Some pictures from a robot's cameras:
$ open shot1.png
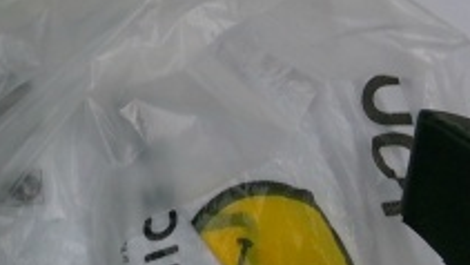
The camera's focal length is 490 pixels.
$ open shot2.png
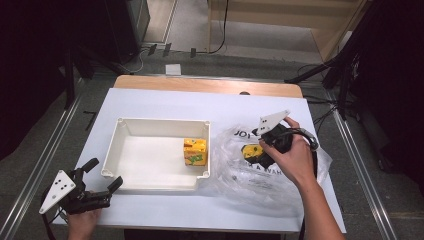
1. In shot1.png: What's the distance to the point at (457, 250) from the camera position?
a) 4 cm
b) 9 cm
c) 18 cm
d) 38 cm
b
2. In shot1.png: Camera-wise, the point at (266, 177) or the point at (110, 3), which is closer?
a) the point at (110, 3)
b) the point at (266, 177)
a
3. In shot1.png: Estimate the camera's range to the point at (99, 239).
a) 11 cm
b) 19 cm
b
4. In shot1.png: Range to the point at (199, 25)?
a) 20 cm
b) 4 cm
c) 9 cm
a
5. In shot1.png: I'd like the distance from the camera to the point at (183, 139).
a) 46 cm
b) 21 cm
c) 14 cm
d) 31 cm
b
